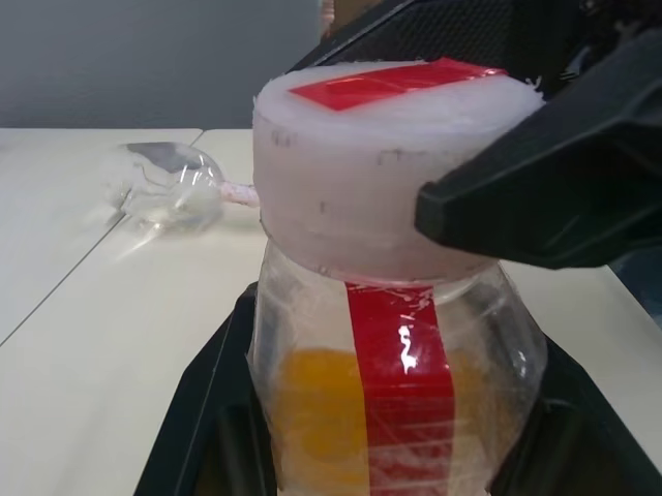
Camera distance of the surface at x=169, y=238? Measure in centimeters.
33.9 cm from the camera.

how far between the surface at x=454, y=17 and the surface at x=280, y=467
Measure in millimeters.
83 mm

